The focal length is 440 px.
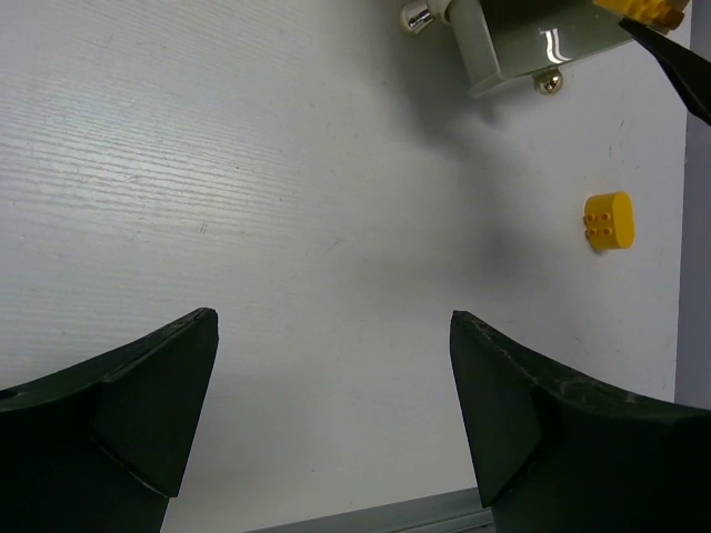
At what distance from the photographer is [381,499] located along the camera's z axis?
35.1 centimetres

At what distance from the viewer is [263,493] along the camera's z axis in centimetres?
30.2

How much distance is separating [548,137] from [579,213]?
3.73 inches

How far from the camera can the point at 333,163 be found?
0.33m

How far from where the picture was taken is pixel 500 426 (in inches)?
3.89

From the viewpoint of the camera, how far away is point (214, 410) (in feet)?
0.93

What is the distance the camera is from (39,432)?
2.57 inches

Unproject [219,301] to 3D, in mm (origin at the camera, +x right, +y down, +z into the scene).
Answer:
(-84, 20, 286)

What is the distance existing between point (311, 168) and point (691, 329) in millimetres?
619

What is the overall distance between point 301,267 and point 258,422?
0.11 meters

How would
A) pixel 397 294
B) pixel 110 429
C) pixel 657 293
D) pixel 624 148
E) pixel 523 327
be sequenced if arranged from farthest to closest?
pixel 657 293, pixel 624 148, pixel 523 327, pixel 397 294, pixel 110 429

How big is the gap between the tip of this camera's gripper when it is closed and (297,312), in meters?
0.17

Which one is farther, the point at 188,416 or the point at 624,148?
the point at 624,148

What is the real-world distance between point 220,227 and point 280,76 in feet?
0.38

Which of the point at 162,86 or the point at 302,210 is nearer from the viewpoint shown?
the point at 162,86

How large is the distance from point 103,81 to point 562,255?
17.46 inches

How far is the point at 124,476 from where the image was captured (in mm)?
90

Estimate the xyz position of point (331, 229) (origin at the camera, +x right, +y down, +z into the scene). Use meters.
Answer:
(-0.012, -0.031, 0.328)

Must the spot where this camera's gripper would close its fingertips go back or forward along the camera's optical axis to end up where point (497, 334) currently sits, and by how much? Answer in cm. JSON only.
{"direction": "back", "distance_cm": 3.2}

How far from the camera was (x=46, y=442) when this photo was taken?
6.7cm

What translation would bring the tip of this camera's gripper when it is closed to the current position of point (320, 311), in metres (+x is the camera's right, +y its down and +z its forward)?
(-0.014, 0.013, 0.174)

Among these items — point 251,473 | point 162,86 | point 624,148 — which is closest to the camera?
point 162,86

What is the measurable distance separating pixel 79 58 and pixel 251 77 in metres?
0.10

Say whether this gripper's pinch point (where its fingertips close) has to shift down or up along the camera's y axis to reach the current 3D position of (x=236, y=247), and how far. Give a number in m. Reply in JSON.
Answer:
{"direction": "up", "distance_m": 0.033}

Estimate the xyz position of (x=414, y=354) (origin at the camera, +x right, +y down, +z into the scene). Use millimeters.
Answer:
(57, 71, 367)

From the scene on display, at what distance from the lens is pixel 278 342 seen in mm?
307

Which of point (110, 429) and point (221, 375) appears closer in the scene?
point (110, 429)
